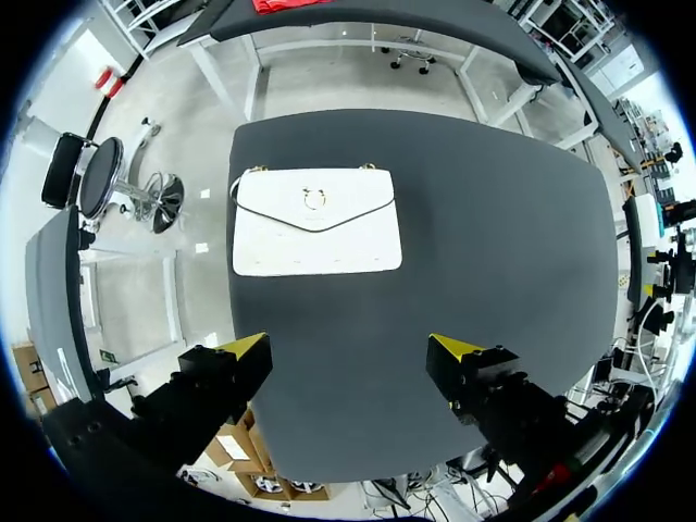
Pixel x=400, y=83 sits 47.1 inches from the camera.
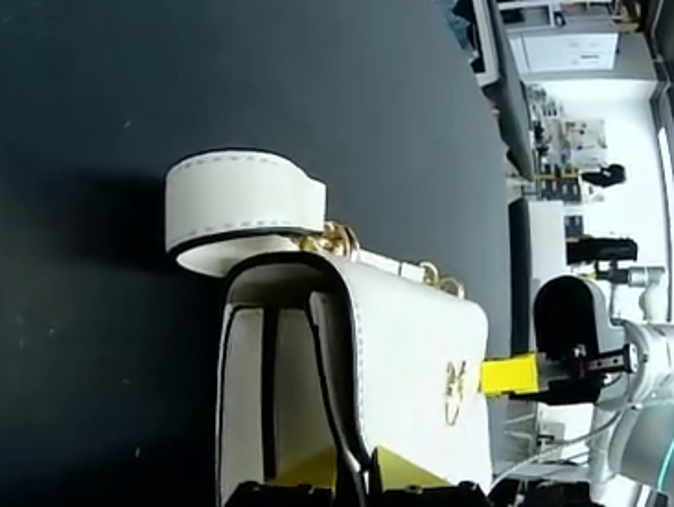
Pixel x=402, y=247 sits 9.8 inches from the camera.
